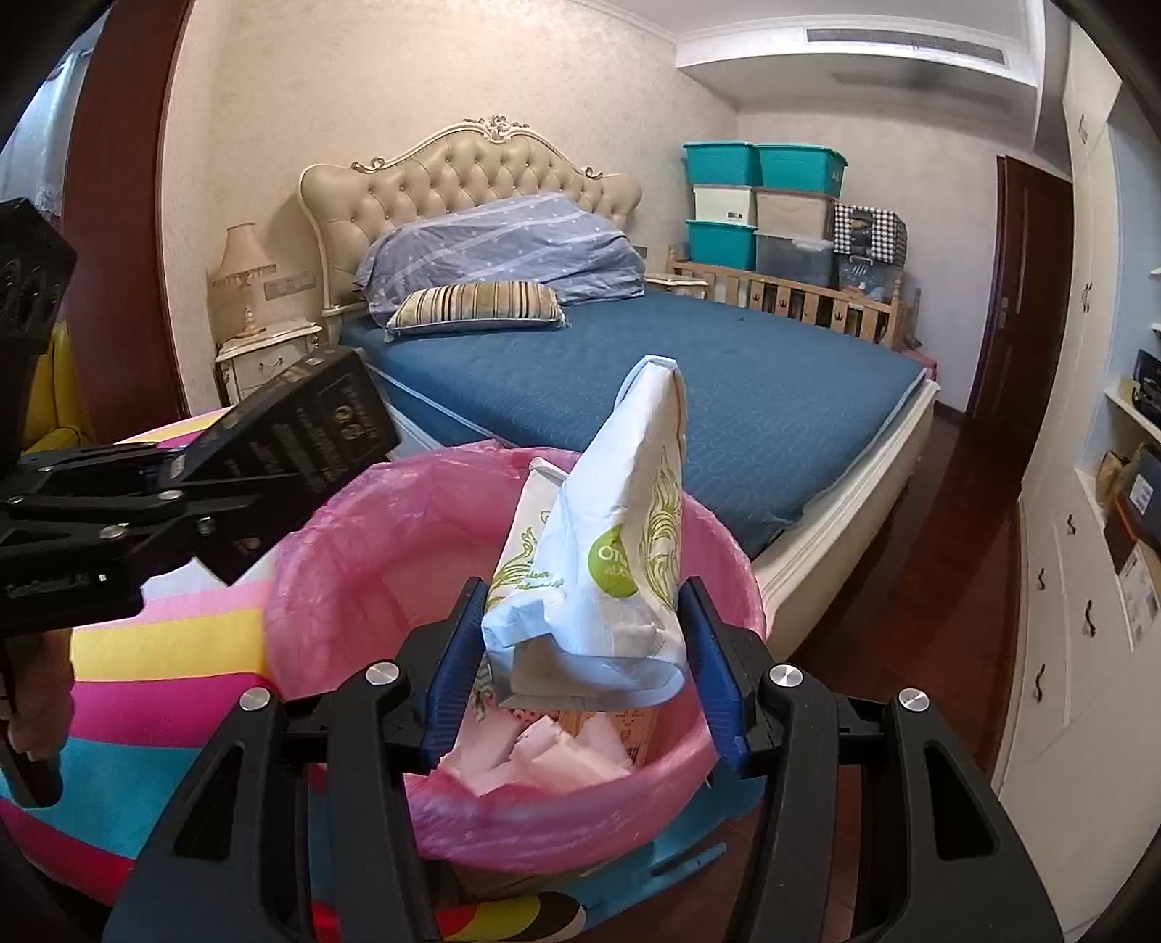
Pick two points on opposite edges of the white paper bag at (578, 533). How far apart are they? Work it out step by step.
Physical size ≈ 4.4 cm
Edges: (509, 533), (680, 533)
Apparent size = 680 - 509 = 171 px
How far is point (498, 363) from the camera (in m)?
0.971
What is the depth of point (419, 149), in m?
1.587
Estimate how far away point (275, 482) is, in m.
0.106
